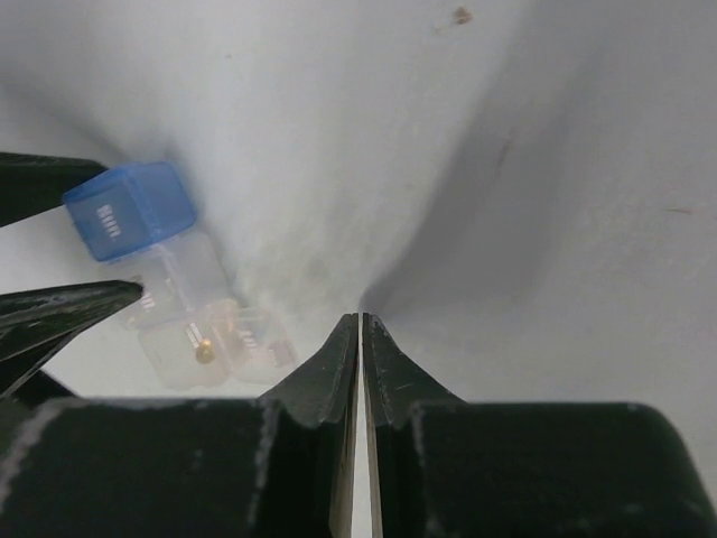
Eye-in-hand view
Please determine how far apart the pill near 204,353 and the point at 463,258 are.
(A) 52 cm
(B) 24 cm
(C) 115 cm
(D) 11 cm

D

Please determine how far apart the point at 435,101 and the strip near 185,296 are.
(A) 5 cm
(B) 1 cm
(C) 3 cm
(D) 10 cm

D

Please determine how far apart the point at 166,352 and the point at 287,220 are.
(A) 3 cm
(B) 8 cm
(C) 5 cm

B

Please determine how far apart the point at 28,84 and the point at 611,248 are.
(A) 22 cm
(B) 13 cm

A

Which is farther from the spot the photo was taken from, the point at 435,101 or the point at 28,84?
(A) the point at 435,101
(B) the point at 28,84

B

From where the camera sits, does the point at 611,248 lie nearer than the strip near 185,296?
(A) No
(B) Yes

B

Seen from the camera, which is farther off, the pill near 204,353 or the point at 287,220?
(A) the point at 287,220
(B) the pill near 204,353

B

